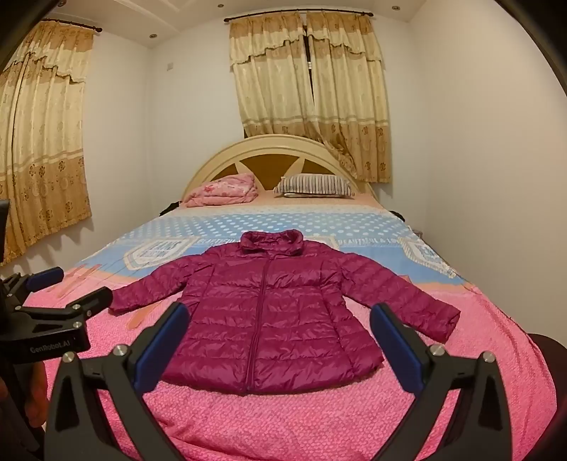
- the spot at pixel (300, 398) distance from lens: 0.26 meters
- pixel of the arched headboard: (276, 156)
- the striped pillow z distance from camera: 1.64 meters
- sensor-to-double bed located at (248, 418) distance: 0.23 meters
